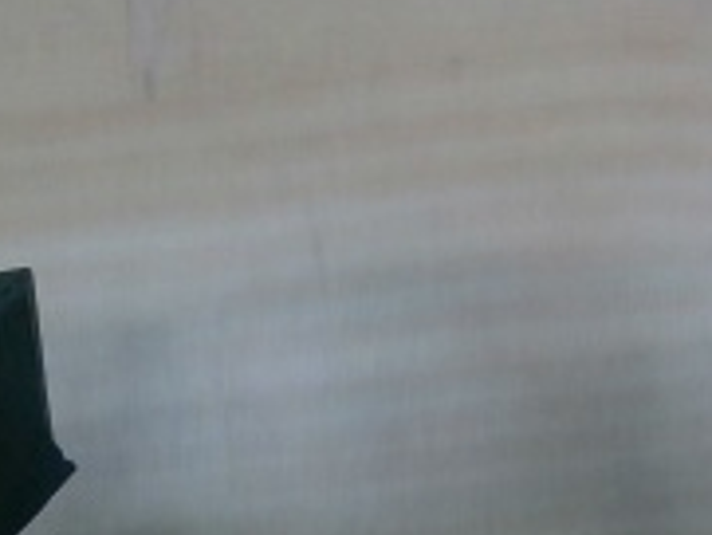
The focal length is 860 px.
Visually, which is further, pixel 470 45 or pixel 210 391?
pixel 470 45

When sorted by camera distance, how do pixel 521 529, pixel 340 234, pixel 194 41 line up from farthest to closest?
pixel 194 41 → pixel 340 234 → pixel 521 529

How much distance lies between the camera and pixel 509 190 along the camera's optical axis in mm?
140

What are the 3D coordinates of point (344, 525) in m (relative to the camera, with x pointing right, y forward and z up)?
(-0.002, 0.113, -0.034)

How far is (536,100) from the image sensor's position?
0.150 meters

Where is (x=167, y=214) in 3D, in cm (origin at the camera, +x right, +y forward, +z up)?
(-3.0, 13.7, 0.8)

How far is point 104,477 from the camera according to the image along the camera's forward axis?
116mm

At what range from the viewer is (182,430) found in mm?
120

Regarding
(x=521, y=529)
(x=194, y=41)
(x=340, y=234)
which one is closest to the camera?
(x=521, y=529)

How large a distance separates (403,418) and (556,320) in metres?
0.028

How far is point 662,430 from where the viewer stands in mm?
120

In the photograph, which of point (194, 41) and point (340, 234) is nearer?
point (340, 234)

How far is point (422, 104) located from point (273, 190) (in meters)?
0.031

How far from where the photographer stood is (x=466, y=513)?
11.4 centimetres

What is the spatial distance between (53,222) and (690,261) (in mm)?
101

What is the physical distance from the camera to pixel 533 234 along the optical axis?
136 mm

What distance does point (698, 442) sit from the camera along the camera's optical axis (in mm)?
119

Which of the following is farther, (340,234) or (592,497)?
(340,234)

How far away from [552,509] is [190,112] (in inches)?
3.44

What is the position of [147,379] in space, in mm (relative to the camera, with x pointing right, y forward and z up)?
(-30, 123, -16)

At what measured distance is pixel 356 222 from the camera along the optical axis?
0.448 feet

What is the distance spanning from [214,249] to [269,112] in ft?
0.094
